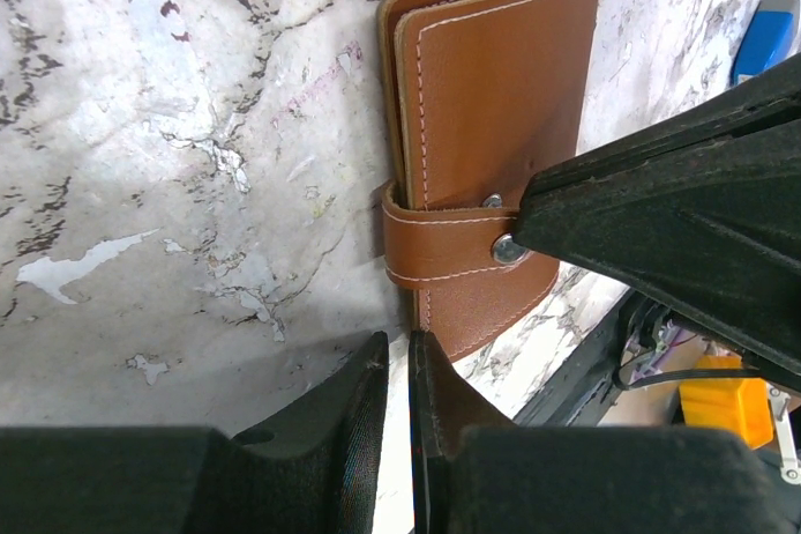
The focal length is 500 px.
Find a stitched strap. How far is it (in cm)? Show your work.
Location: (436, 240)
Edges: (384, 235), (495, 240)
Size in the image = sqrt((495 - 384)^2 + (240 - 235)^2) = 111 px
Real size: about 2.9 cm
Distance = focal length * real size / size in the image = 500 * 2.9 / 111 = 13.1 cm
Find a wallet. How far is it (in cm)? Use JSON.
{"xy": [487, 53], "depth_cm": 11.5}
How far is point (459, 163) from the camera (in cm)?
12.3
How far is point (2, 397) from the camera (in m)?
0.081
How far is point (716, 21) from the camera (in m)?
0.275
